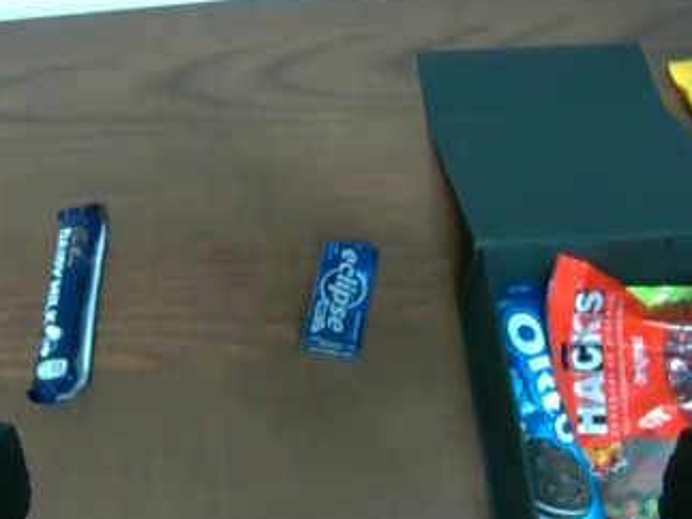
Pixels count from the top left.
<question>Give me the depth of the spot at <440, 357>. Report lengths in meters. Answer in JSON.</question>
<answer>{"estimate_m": 0.472}</answer>
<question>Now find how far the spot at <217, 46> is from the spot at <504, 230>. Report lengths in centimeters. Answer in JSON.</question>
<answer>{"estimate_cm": 32.8}</answer>
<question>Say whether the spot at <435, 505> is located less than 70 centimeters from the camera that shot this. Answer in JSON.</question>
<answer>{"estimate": true}</answer>
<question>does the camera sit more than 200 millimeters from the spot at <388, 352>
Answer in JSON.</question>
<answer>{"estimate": true}</answer>
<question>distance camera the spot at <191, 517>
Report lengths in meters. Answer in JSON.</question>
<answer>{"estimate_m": 0.423}</answer>
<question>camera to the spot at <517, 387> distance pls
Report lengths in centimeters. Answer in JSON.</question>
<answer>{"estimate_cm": 41.8}</answer>
